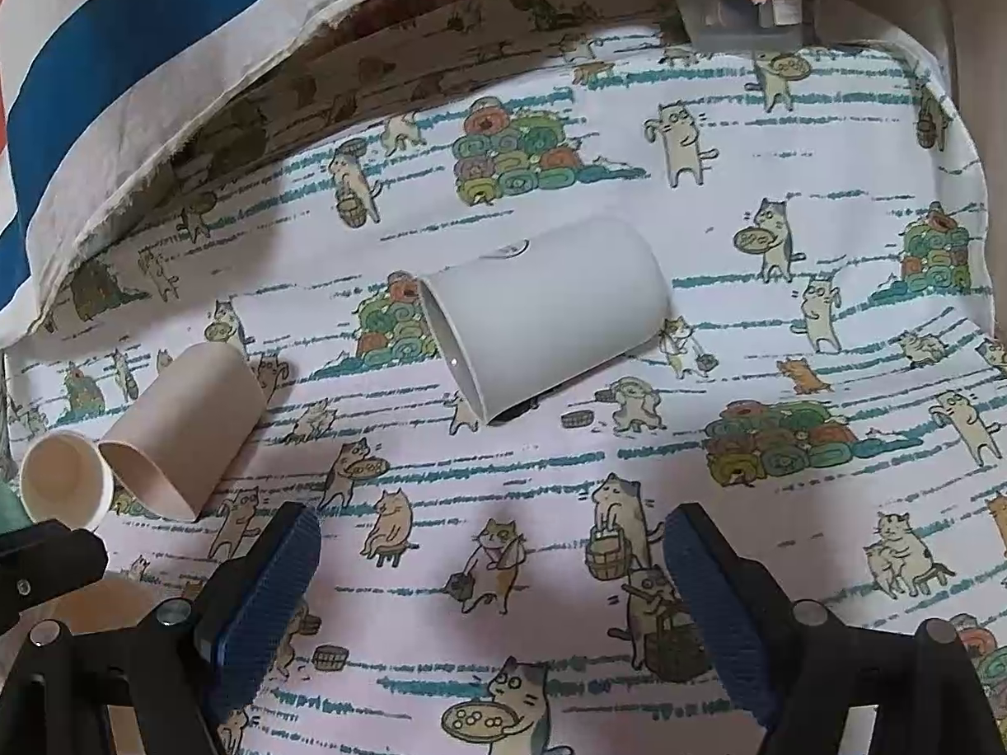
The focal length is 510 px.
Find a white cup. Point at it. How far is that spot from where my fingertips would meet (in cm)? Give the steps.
Where the fingertips would meet: pixel (497, 510), depth: about 12.9 cm
White cup: pixel (522, 318), depth: about 22.6 cm
Forward = object depth - fingertip depth = 22.6 - 12.9 = 9.7 cm
Right of the fingertips: about 1.2 cm
Down from the fingertips: about -6.0 cm
Straight-line distance = sqrt(forward^2 + right^2 + down^2) = sqrt(9.7^2 + 1.2^2 + (-6.0)^2) = 11.5 cm
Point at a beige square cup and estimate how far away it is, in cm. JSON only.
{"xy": [170, 448], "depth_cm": 24.1}
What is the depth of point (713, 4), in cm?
20.7
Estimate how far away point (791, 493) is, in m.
0.182
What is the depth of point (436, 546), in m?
0.211
